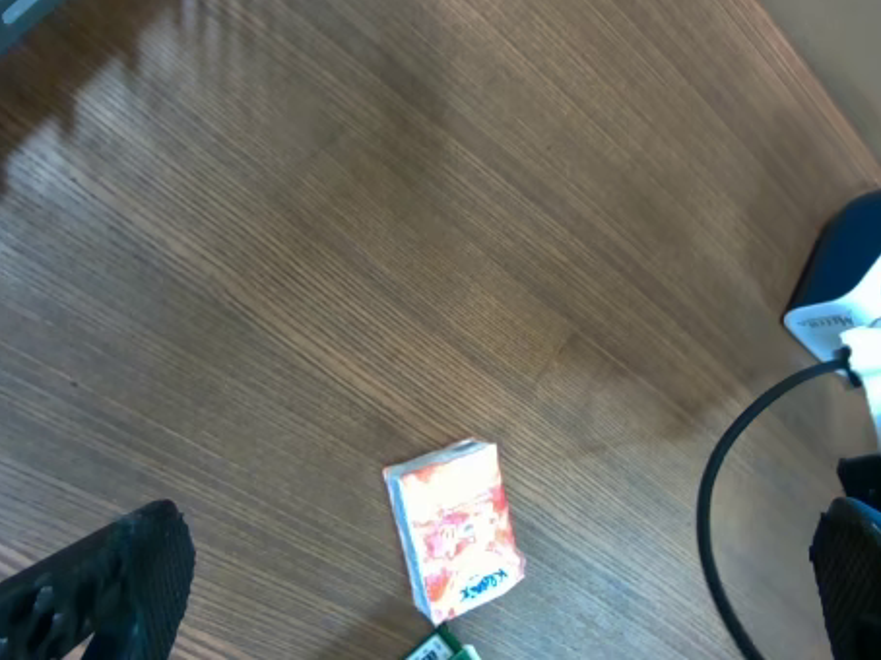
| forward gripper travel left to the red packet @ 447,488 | 6.1 inches |
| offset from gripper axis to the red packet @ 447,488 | left 1.1 inches / down 5.1 inches |
